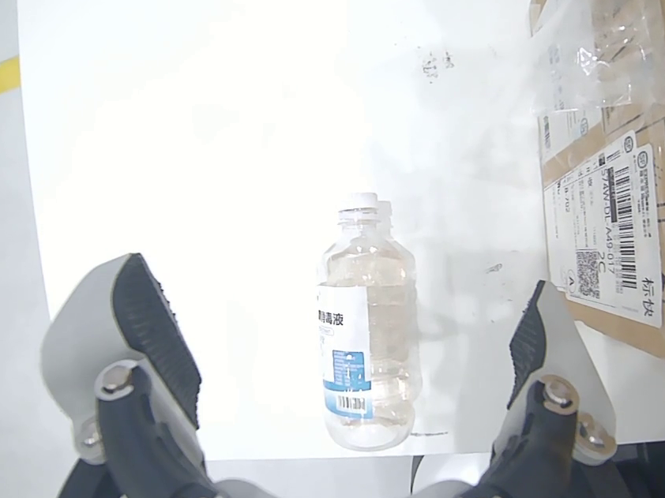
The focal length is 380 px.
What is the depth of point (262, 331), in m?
0.334
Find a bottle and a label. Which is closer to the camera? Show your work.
Bottle: pixel (368, 327), depth ≈ 25.1 cm
Label: pixel (603, 240), depth ≈ 19.0 cm
Depths: 19.0 < 25.1
Closer to the camera: label
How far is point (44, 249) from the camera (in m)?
0.370
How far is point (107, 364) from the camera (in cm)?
8.3
